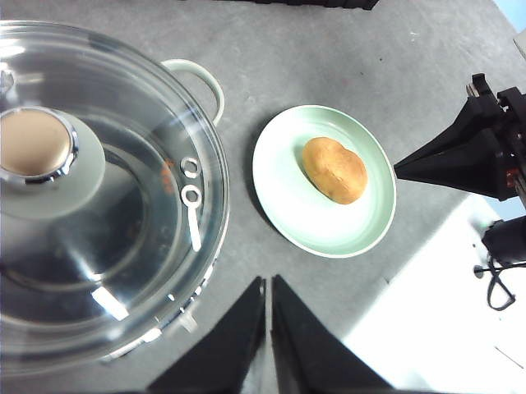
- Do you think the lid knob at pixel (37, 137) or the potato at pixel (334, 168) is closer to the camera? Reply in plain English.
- The lid knob is nearer.
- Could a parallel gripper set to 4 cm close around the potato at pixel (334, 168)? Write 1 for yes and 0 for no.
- 0
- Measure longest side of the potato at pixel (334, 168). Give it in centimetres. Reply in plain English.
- around 9.2 cm
